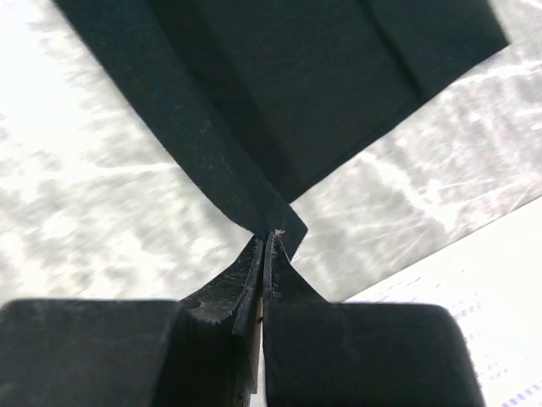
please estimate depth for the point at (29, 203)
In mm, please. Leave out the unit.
244
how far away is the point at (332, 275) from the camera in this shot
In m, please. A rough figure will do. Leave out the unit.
0.31
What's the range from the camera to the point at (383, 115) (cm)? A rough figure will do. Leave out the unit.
29
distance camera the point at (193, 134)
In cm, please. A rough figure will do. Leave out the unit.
24
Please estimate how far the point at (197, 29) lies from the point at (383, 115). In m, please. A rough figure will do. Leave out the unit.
0.17
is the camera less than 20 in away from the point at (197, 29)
yes
